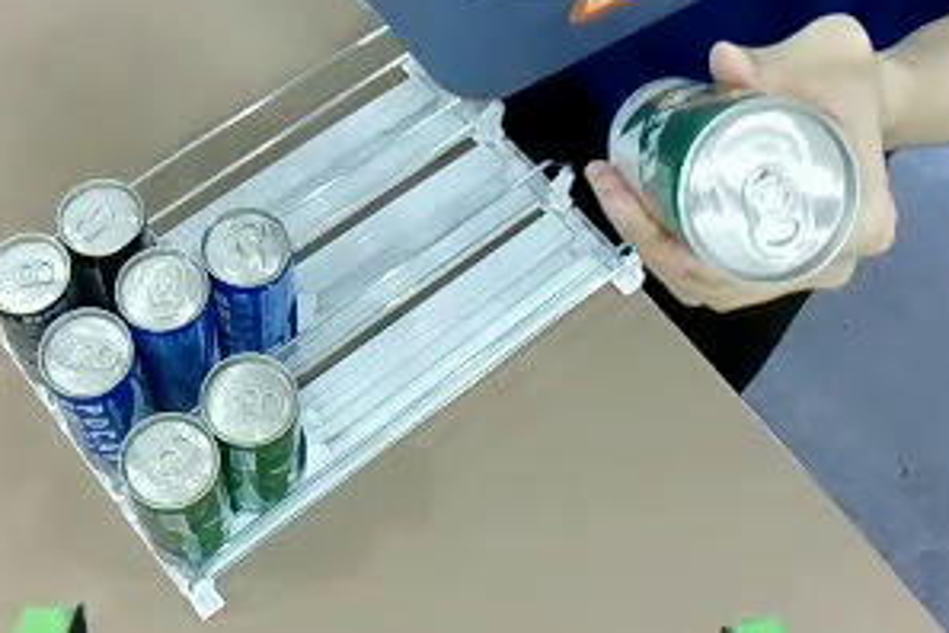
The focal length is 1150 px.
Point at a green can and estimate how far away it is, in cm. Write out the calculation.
Location: (250, 391)
Edge pixels: (219, 443), (299, 417)
Span in the image = √((299 − 219)² + (443 − 417)²) = 84 px
True span ≈ 4.3 cm
Depth = focal length × true span ÷ span in the image = 1150 × 4.3 ÷ 84 = 58.9 cm
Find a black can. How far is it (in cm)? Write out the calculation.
Location: (103, 228)
Edge pixels: (73, 255), (144, 227)
Span in the image = √((144 − 73)² + (255 − 227)²) = 76 px
True span ≈ 4.4 cm
Depth = focal length × true span ÷ span in the image = 1150 × 4.4 ÷ 76 = 66.6 cm
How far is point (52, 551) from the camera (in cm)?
69.5
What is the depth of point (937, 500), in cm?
171.3
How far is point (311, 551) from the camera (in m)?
0.705
